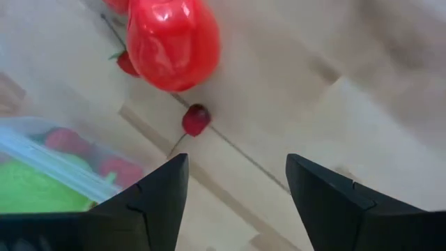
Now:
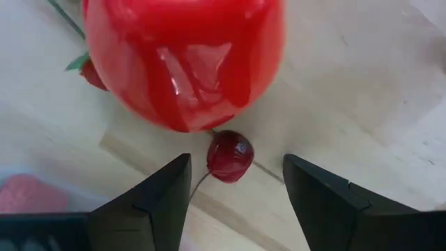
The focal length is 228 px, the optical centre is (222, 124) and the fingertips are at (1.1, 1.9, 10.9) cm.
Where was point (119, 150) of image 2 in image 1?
[130, 118]
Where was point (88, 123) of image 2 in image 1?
[113, 97]
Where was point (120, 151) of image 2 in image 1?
[131, 119]
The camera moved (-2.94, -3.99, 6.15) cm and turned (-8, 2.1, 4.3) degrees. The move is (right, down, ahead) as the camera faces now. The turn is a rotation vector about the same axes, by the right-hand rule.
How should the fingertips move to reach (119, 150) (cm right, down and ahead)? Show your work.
Same point in image 1: (130, 118)
Lens distortion: small
With the camera's turn undone = (130, 118) rotated by (8, -2.1, -4.3) degrees = (118, 93)
Disparity in y = 93 − 150 = -57 px
Pixels from centre = 93 − 124 = -31 px
Depth = (focal length × move down − pixels from centre × move ahead) / disparity = (228 × (-3.99) − (-31) × 6.15) / (-57) = (-909.72 − (-190.65)) / (-57) = -719.07 / (-57) = 12.6 cm
Right of the camera = (x − centre x) × depth / focal length = (119 − 222) × 12.6 / 228 = -5.7 cm
Down from the camera = (y − centre y) × depth / focal length = (150 − 124) × 12.6 / 228 = 1.4 cm
From the fingertips = (right, down, depth) − fingertips = (-5.7, 1.4, 12.6) − (1.1, 1.9, 10.9) = (-6.8, -0.5, 1.7) cm
Would the fingertips close on that exact spot? no
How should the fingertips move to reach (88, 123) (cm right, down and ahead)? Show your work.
Same point in image 1: (113, 97)
Lens distortion: small
With the camera's turn undone = (113, 97) rotated by (8, -2.1, -4.3) degrees = (97, 72)
Disparity in y = 72 − 123 = -51 px
Pixels from centre = 72 − 124 = -52 px
Depth = (focal length × move down − pixels from centre × move ahead) / disparity = (228 × (-3.99) − (-52) × 6.15) / (-51) = (-909.72 − (-319.8)) / (-51) = -589.92 / (-51) = 11.6 cm
Right of the camera = (x − centre x) × depth / focal length = (88 − 222) × 11.6 / 228 = -6.8 cm
Down from the camera = (y − centre y) × depth / focal length = (123 − 124) × 11.6 / 228 = -0.1 cm
From the fingertips = (right, down, depth) − fingertips = (-6.8, -0.1, 11.6) − (1.1, 1.9, 10.9) = (-7.9, -2.0, 0.7) cm
Would the fingertips close on that exact spot? no
